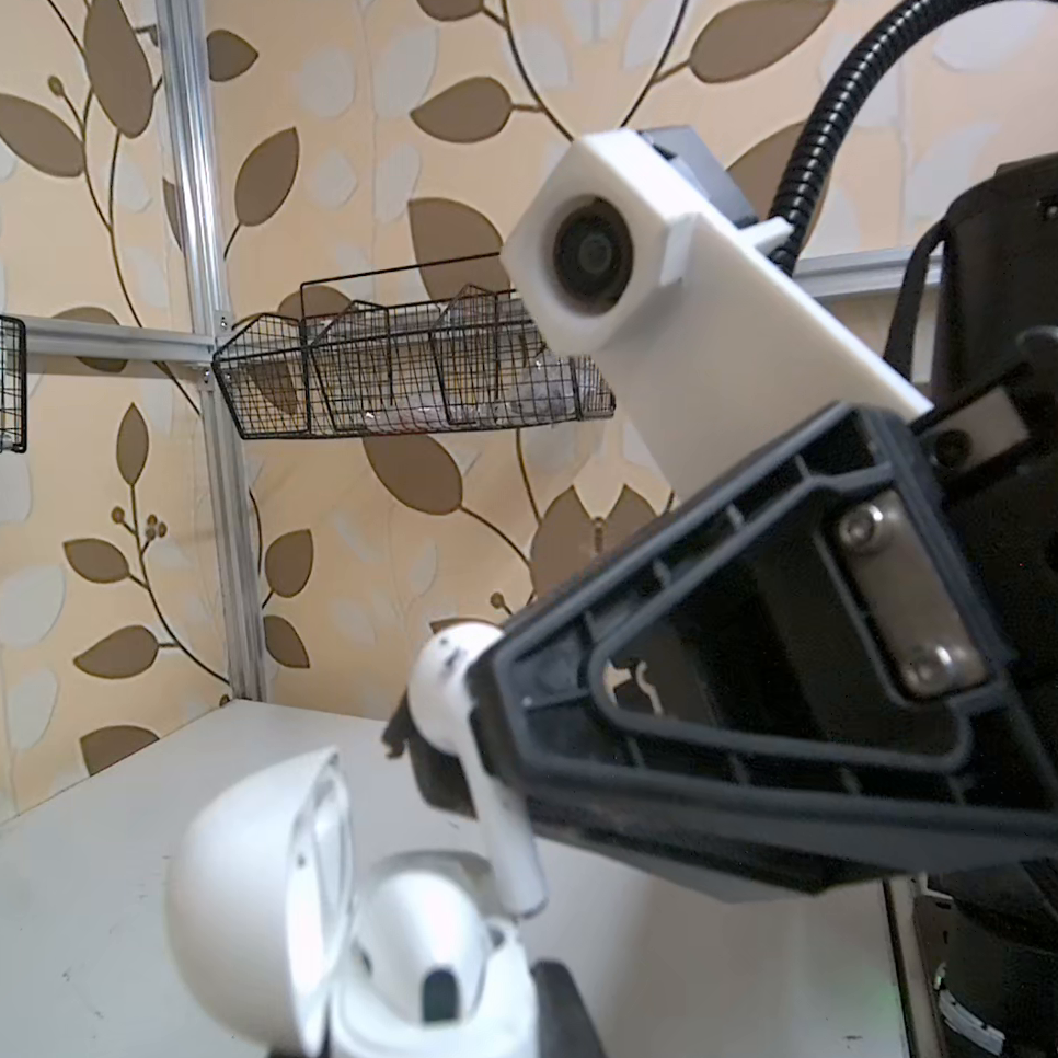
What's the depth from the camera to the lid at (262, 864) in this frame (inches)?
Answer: approximately 3.0 in
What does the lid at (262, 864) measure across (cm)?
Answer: approximately 2.0 cm
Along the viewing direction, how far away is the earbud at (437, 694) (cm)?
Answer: approximately 9.0 cm
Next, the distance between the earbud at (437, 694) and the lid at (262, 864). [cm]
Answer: approximately 2.7 cm
